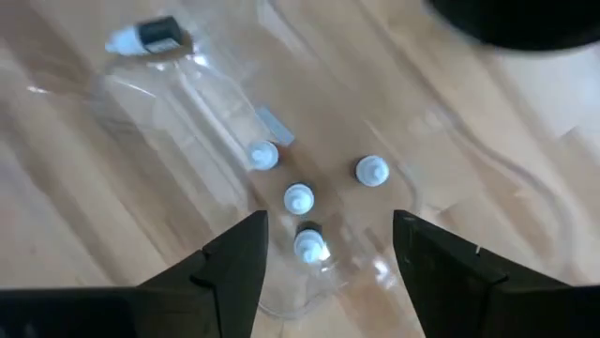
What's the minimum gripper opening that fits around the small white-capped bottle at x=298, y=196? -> 17 mm
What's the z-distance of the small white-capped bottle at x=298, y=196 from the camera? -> 173 mm
